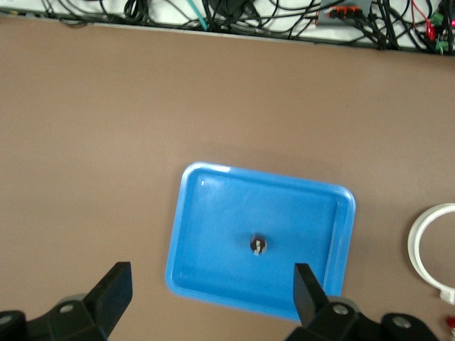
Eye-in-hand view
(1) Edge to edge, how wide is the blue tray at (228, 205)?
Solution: Somewhere near 33.3 centimeters.
